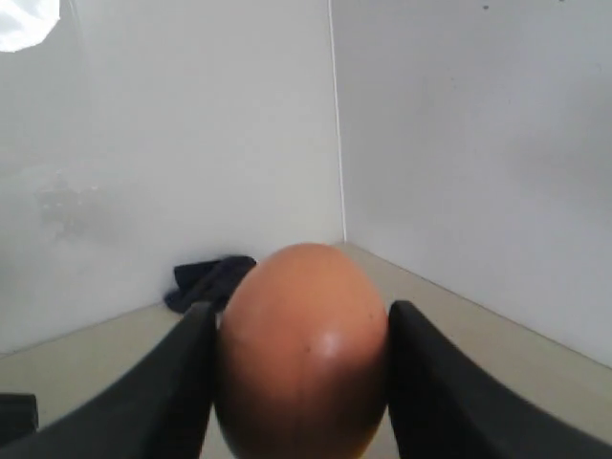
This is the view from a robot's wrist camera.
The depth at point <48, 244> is 68.7 centimetres.
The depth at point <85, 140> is 67.4 centimetres.
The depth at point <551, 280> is 58.6 centimetres.
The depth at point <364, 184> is 87.7 centimetres.
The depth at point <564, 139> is 52.6 centimetres.
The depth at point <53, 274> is 70.2 centimetres.
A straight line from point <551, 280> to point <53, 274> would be 68.5 centimetres long.
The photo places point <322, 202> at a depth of 93.1 centimetres.
